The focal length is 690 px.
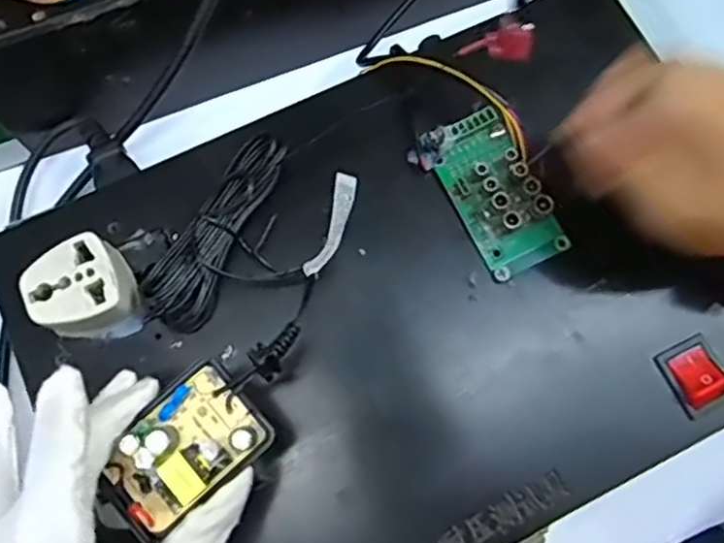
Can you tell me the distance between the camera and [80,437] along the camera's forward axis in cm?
21.5

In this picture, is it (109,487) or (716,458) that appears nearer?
(109,487)

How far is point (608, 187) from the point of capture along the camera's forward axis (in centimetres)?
26.4

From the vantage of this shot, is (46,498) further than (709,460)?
No

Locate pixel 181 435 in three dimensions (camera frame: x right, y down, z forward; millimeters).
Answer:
(-65, 59, 251)

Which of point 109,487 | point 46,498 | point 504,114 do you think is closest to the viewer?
point 46,498

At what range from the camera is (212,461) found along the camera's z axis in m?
0.246

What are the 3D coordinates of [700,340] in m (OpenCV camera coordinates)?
(0.153, 0.031, 0.312)

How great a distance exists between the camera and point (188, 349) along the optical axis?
0.316 meters

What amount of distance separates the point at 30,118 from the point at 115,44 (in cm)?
7.8

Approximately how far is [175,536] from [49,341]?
121 millimetres

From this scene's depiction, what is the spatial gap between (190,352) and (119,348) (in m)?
0.032

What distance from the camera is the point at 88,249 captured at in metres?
0.294

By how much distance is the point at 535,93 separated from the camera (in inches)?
13.92

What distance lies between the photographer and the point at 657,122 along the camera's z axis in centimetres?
23.3

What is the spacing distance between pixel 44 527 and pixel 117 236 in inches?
6.11

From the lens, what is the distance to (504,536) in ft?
0.971

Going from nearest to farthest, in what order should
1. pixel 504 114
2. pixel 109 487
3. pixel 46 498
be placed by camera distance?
pixel 46 498 → pixel 109 487 → pixel 504 114

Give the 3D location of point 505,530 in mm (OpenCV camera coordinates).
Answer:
(61, 109, 297)

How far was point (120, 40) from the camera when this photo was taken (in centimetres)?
32.8

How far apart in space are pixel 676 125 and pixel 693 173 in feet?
0.064

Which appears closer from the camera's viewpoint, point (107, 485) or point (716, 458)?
point (107, 485)

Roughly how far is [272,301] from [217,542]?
11.3 centimetres
